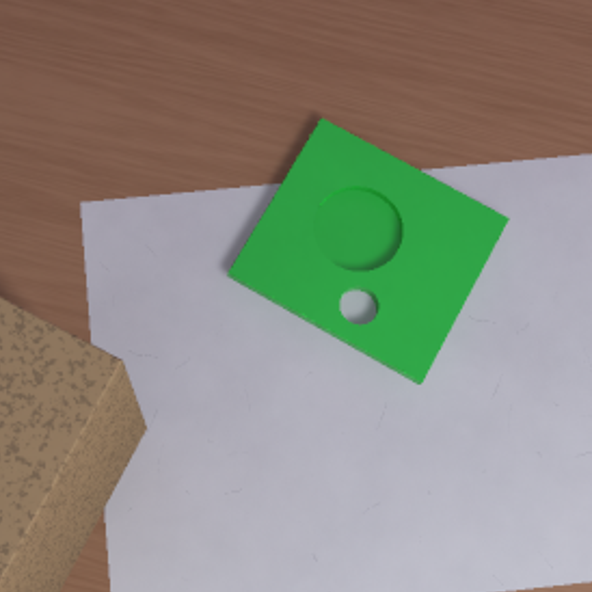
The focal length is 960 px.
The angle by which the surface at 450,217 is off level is 0 degrees.
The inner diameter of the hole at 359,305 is 2 centimeters.
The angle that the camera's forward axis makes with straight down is 16 degrees.
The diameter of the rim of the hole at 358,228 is 5 centimeters.
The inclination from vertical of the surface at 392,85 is 90 degrees.
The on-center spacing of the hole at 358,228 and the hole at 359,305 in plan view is 5 centimeters.
